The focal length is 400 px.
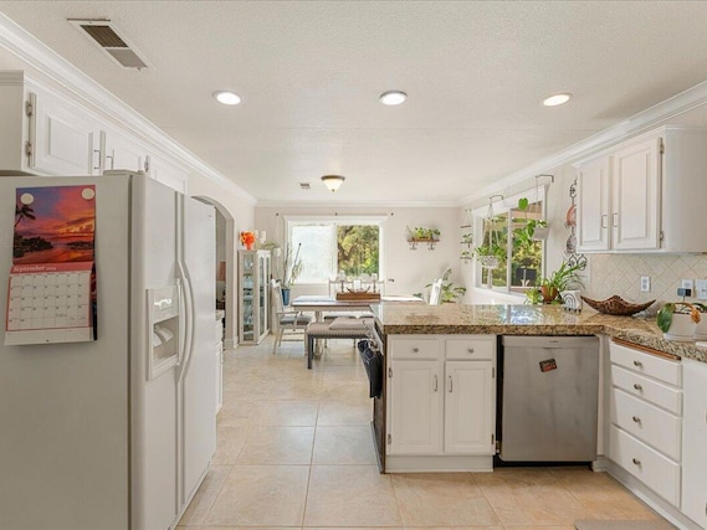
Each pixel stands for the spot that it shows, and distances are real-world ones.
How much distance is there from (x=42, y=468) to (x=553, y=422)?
2.67 meters

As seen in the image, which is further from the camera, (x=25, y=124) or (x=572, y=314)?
(x=572, y=314)

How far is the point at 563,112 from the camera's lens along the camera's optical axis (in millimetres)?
2842

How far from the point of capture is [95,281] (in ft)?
5.24

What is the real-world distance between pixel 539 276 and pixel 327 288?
3.90 metres

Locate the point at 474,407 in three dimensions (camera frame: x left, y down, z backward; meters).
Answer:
(-0.76, 0.90, -2.49)

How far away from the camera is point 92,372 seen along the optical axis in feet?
5.34

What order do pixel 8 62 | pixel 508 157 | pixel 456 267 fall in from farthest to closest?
pixel 456 267
pixel 508 157
pixel 8 62

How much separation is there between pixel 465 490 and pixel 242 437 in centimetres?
165

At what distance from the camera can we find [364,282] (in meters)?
6.73

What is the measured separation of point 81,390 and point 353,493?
1531mm

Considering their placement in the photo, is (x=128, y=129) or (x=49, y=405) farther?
(x=128, y=129)

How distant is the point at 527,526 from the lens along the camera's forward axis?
201 centimetres

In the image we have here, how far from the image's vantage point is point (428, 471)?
99.1 inches

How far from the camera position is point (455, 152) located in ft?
12.8

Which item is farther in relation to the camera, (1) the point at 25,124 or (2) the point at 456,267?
(2) the point at 456,267

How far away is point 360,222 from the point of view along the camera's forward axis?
287 inches

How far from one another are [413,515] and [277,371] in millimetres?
2913

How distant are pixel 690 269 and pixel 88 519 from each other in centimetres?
352

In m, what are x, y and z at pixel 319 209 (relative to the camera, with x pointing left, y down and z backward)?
(0.61, -1.02, -7.20)

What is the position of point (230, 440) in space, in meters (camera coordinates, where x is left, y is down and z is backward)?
(0.92, 1.31, -2.97)

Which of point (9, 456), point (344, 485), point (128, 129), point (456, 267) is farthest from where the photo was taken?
point (456, 267)

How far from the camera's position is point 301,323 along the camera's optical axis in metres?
5.59
